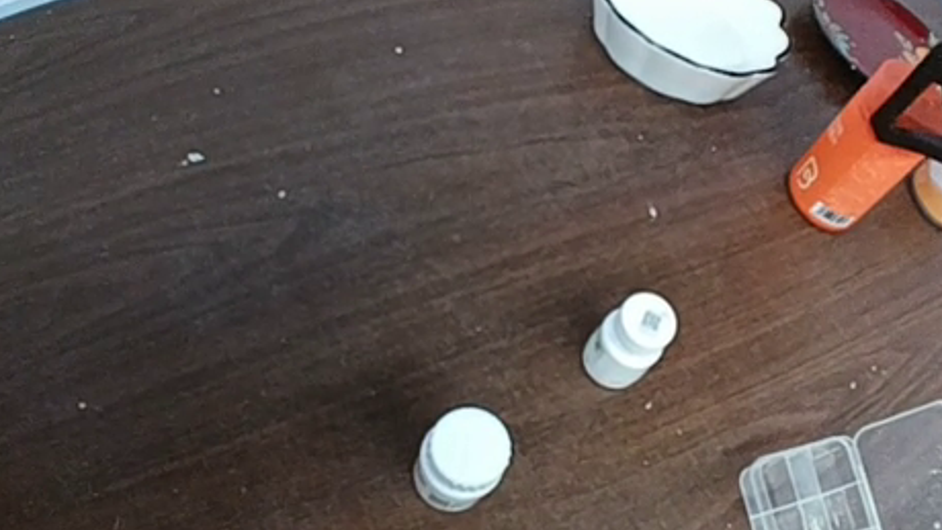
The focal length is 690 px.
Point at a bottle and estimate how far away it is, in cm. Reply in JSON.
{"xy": [633, 338], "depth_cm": 28.3}
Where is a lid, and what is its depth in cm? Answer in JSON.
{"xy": [875, 528], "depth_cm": 30.5}
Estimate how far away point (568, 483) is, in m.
0.30
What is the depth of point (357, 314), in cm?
31.7
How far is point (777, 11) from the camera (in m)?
0.43
